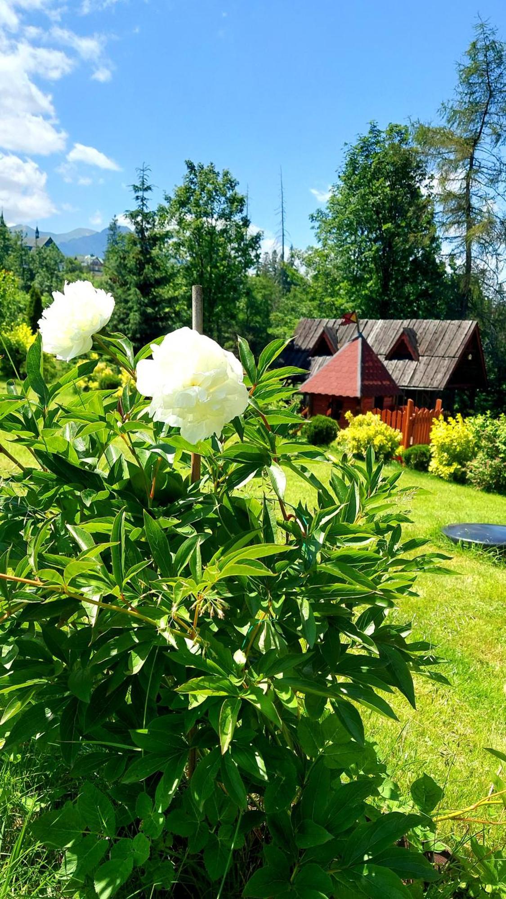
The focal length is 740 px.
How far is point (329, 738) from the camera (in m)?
1.060
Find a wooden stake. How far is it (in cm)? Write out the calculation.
Position in the image: (197, 327)
Edge pixels: (194, 482), (197, 284)
Span in pixels = √((197 - 194)² + (482 - 284)²) = 198 px
True span ≈ 29.2 cm
Depth = focal length × true span / span in pixels = 740 × 29.2 / 198 = 109.1 cm
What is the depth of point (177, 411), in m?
0.997
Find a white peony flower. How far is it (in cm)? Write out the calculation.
Position in the image: (193, 384)
Edge pixels: (152, 344), (230, 420)
Span in pixels = √((230 - 152)² + (420 - 344)²) = 109 px
True span ≈ 14.6 cm
Depth = focal length × true span / span in pixels = 740 × 14.6 / 109 = 99.1 cm
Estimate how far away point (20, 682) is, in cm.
103.3
